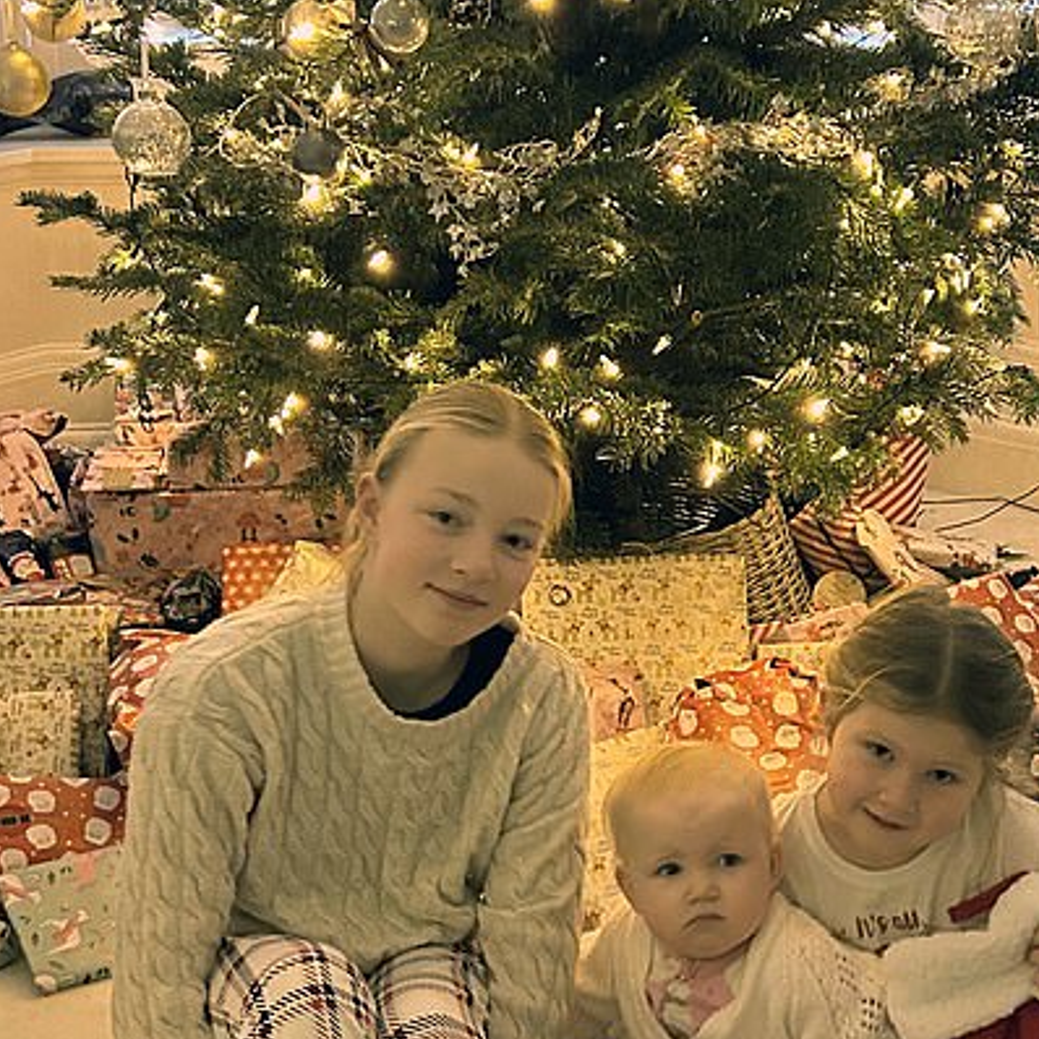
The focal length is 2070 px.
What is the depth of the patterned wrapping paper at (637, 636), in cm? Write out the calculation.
Opposite edges: (524, 620), (747, 620)
Real span ≈ 26.7 cm
Apparent span = 747 − 524 = 223 px
Depth = focal length × real span ÷ apparent span = 2070 × 26.7 ÷ 223 = 247.8 cm
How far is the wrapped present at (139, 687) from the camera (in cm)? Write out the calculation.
Opposite edges: (185, 635), (119, 766)
Real span ≈ 18.5 cm
Apparent span = √((185 − 119)² + (766 − 635)²) = 147 px
Depth = focal length × real span ÷ apparent span = 2070 × 18.5 ÷ 147 = 260.5 cm
